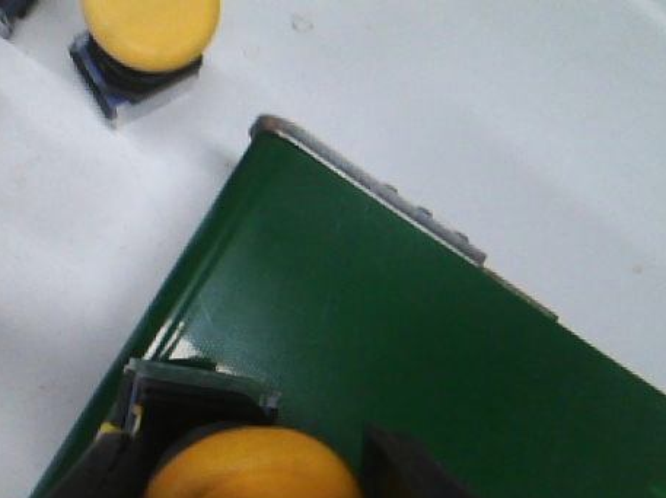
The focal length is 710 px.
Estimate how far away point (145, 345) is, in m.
0.201
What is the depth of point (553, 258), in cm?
30.5
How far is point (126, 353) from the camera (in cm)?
20.3
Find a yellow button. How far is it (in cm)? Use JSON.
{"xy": [149, 35], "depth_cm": 19.6}
